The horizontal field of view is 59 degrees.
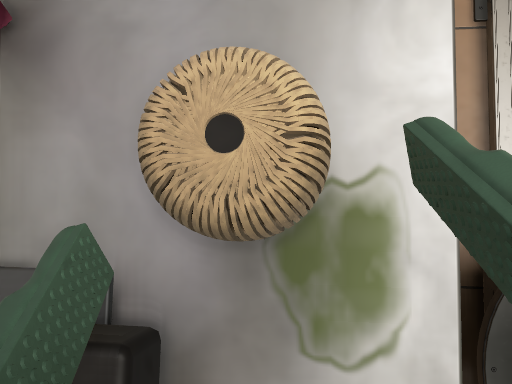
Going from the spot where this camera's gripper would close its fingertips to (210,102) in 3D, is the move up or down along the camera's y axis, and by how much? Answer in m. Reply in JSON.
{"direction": "up", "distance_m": 0.036}

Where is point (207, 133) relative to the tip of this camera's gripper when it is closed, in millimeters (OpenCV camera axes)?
(-15, -25, 12)

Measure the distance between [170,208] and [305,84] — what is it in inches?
2.59

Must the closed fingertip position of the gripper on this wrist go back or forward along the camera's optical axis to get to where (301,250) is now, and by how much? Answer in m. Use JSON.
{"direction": "forward", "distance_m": 0.073}

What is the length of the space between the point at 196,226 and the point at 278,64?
6.5 centimetres

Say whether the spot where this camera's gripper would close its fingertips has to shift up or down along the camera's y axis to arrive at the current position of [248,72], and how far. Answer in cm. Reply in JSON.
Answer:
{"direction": "up", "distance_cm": 4.6}

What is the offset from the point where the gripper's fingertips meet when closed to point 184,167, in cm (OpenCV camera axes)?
(-2.3, -1.2, 1.2)

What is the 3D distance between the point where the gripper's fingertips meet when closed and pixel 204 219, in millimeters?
20

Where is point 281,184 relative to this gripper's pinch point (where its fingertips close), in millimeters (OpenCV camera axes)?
(11, -6, 7)

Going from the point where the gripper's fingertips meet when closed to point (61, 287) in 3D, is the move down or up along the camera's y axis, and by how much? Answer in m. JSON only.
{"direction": "down", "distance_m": 0.022}

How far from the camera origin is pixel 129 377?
17.9 cm

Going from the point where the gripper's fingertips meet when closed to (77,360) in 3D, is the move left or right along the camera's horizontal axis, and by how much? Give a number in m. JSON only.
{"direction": "left", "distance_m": 0.045}

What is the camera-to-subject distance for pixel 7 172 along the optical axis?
0.245 metres

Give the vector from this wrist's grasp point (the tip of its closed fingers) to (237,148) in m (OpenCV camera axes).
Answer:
(-0.004, -0.019, 0.010)

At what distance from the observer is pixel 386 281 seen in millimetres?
213

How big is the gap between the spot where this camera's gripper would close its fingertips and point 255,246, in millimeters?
80

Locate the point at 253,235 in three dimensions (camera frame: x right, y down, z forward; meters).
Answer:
(-0.001, 0.016, 0.167)

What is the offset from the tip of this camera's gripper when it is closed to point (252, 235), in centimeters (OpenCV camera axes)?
(0.1, 1.2, 2.0)

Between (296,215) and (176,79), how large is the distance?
2.62 inches

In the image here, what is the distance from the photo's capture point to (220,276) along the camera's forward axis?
22.4cm
